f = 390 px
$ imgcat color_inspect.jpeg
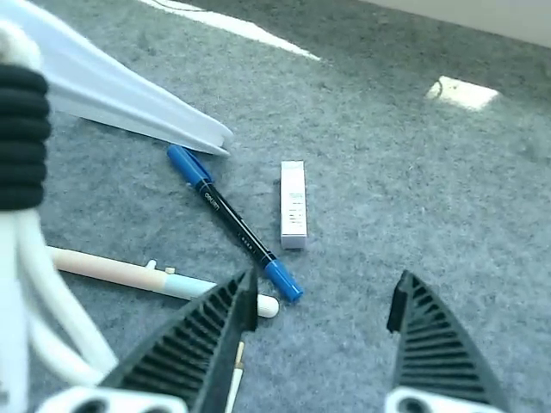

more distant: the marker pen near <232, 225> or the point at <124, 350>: The marker pen near <232, 225>
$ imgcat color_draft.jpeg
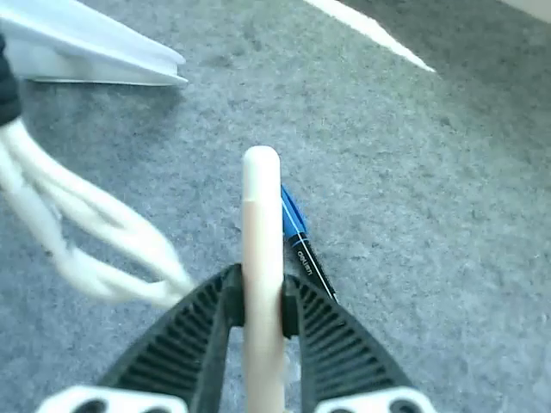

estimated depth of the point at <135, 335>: 21.3 centimetres
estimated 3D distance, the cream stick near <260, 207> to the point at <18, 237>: 19.4 centimetres
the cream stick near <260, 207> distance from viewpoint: 12.3 centimetres
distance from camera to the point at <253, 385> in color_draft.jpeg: 12.4 centimetres
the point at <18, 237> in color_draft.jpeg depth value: 23.7 centimetres
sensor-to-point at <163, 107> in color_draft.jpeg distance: 28.1 centimetres
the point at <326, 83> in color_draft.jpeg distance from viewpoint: 29.4 centimetres
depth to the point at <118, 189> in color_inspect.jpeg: 25.7 centimetres
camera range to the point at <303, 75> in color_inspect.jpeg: 33.5 centimetres
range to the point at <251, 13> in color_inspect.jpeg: 39.0 centimetres
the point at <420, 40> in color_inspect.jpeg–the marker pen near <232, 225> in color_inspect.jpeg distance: 27.0 centimetres
